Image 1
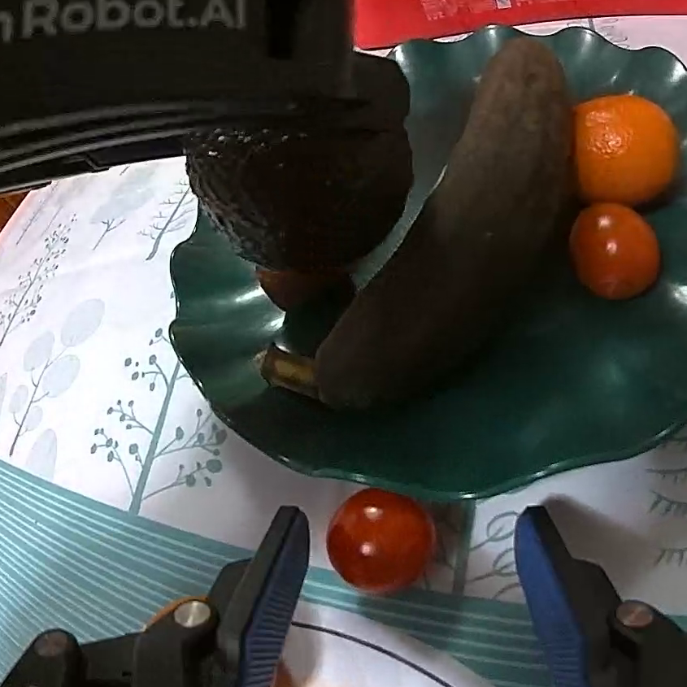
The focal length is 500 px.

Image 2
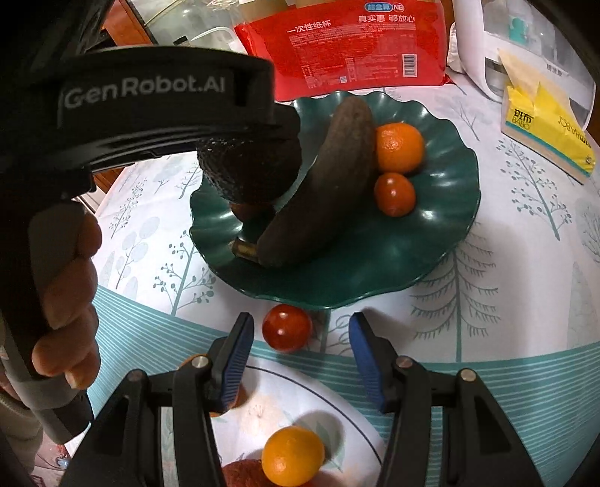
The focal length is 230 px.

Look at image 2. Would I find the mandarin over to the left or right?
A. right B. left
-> A. right
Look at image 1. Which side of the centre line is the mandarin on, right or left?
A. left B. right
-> B. right
